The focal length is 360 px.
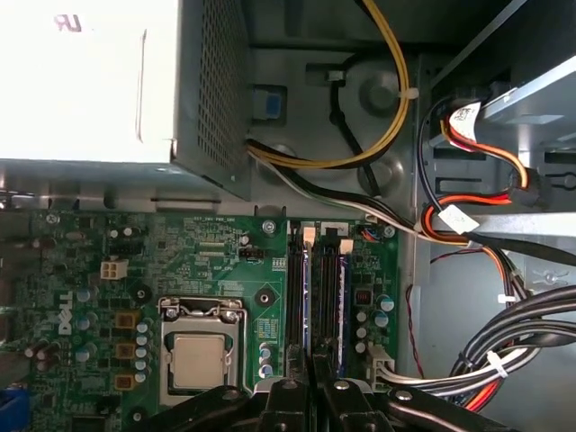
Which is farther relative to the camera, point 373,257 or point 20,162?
point 373,257

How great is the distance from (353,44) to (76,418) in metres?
0.283

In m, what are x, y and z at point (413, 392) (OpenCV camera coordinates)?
(0.038, 0.051, 0.106)

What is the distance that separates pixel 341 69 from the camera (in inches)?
8.85

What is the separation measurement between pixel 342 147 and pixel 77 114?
172mm

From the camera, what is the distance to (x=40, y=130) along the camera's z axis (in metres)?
0.074

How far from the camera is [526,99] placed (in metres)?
0.134

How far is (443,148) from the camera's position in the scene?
0.218 metres

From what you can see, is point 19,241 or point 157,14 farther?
point 19,241

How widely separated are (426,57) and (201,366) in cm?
23.2

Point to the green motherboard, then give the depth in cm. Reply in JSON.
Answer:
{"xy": [179, 252], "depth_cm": 21.6}

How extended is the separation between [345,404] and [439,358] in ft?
0.542

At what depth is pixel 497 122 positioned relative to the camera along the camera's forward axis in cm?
16.3

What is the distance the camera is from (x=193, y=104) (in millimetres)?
88

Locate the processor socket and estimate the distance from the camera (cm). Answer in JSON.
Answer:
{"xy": [199, 355], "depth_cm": 21.0}

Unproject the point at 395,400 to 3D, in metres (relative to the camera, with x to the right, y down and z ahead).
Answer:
(0.032, 0.052, 0.104)

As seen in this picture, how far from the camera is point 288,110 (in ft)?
0.741

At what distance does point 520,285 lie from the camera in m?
0.176
